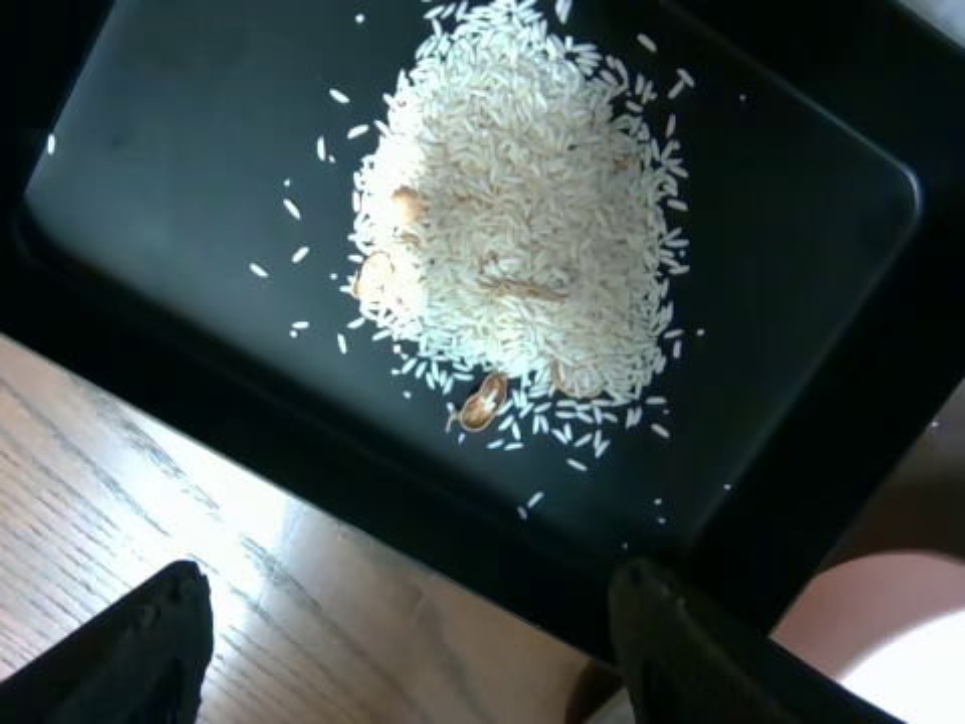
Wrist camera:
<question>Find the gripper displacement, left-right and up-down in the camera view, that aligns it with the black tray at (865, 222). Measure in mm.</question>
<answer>146 right, then 22 up</answer>
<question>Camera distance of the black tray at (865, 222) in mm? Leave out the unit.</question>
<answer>206</answer>
